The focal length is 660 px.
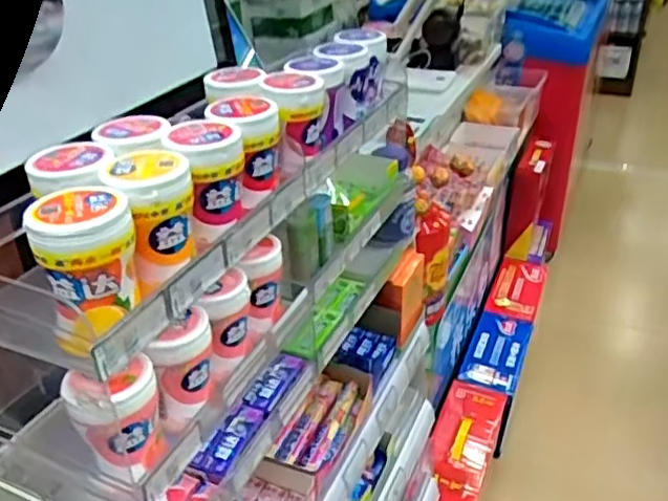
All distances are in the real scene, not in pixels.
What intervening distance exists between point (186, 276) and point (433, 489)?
852 millimetres

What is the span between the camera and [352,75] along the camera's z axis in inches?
25.49

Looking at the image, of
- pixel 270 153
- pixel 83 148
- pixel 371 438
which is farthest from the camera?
pixel 371 438

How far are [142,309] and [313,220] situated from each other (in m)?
0.25

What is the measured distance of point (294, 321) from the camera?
592mm

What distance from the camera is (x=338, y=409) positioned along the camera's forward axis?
78.6 centimetres

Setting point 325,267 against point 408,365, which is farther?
point 408,365

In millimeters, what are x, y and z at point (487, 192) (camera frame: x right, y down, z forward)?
(343, -131, 1485)

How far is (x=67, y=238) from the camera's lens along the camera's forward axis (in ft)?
1.14

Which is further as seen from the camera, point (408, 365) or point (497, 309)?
point (497, 309)

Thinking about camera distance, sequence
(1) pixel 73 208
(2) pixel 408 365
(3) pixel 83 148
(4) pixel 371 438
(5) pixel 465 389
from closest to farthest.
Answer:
(1) pixel 73 208 → (3) pixel 83 148 → (4) pixel 371 438 → (2) pixel 408 365 → (5) pixel 465 389

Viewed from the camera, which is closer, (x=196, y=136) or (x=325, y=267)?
(x=196, y=136)

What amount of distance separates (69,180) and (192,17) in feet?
1.30

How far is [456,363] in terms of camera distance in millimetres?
1526

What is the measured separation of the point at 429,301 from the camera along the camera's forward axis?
1101 millimetres

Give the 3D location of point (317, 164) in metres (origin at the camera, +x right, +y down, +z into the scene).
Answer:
(-0.015, -0.075, 0.574)

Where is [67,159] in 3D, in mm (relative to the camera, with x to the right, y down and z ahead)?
(-171, -58, 426)

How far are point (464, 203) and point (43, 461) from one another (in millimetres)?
1055

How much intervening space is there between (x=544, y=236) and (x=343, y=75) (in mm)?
1681

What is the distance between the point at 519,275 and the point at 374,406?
116.6 cm

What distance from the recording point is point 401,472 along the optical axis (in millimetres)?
976

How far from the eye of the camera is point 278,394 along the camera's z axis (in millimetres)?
616

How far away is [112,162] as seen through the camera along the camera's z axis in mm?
425
